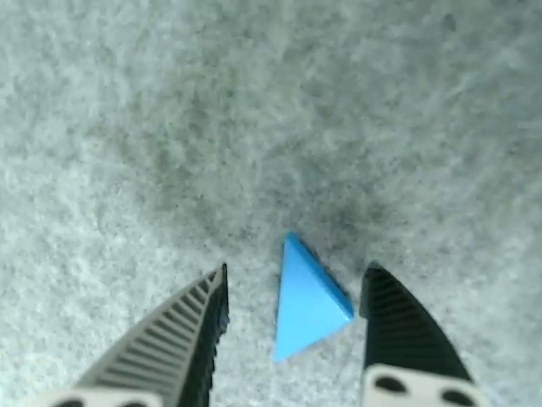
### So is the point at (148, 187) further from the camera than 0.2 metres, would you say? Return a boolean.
false

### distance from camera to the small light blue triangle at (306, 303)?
about 0.129 metres

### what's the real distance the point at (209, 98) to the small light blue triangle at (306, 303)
about 0.073 metres

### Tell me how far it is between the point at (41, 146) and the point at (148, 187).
about 0.042 metres

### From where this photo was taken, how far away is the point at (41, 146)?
about 0.137 metres

